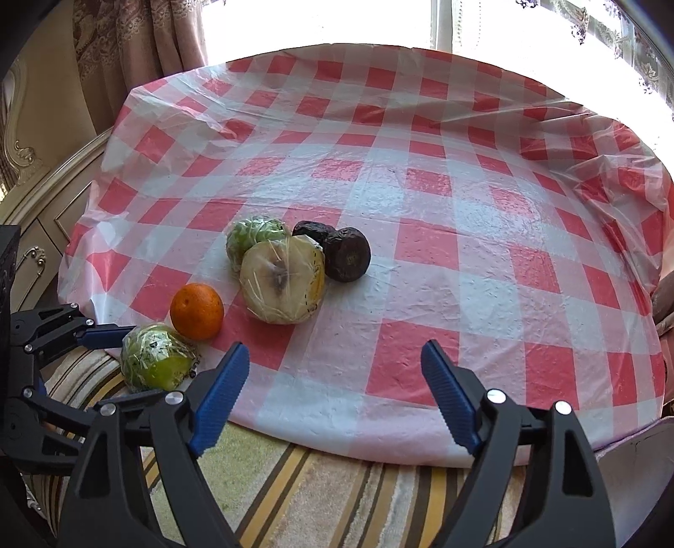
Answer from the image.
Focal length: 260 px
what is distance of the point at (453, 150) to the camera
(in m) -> 0.354 meters, roughly.
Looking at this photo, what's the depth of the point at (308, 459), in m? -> Looks like 0.121 meters.
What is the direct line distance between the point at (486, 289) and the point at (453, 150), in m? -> I get 0.280 meters.
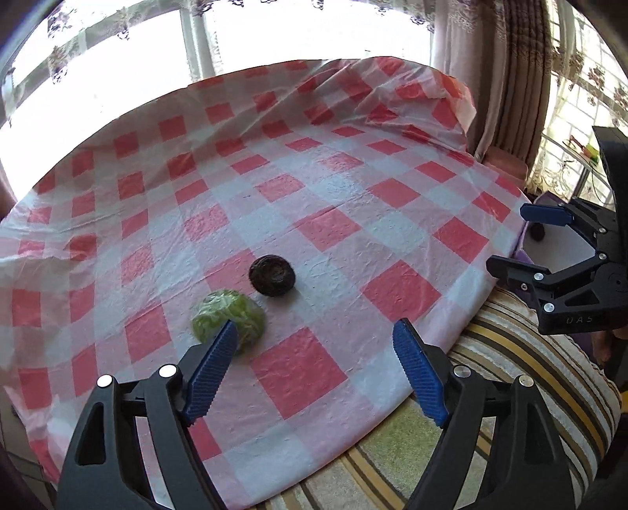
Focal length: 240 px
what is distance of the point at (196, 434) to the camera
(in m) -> 0.134 meters, roughly.
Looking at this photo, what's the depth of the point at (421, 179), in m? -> Looks like 0.327 meters.
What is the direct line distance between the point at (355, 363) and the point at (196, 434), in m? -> I get 0.139 meters.
